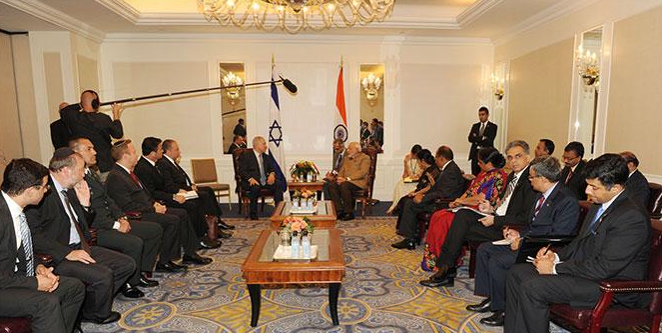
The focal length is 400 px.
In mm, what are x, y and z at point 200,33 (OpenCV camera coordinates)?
(-2555, -2594, 7793)

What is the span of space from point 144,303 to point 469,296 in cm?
300

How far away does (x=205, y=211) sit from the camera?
18.6 ft

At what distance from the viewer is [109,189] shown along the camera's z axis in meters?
4.24

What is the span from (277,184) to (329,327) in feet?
13.7

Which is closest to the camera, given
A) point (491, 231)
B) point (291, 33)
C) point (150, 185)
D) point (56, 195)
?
point (56, 195)

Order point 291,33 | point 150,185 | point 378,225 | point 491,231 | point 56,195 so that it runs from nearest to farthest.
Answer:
1. point 56,195
2. point 491,231
3. point 150,185
4. point 378,225
5. point 291,33

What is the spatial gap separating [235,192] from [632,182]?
20.6ft

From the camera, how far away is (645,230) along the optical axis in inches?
91.9

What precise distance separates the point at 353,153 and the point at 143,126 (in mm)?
4378

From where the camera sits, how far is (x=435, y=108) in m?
8.43

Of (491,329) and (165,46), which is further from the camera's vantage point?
(165,46)

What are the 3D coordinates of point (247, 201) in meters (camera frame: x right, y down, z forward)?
(-1.48, 0.61, 7.02)

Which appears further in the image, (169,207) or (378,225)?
(378,225)

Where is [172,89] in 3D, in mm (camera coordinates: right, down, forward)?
(-3194, -1547, 8027)

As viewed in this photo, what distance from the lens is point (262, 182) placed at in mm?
7143

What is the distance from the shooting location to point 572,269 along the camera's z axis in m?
2.54

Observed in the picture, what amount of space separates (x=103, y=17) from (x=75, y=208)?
15.0 feet

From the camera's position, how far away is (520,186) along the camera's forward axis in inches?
148

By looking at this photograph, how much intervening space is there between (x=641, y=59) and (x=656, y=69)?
0.26 m

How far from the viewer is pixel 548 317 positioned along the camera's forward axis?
2.51 metres

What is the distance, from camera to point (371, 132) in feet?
27.6

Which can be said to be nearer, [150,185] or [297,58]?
[150,185]
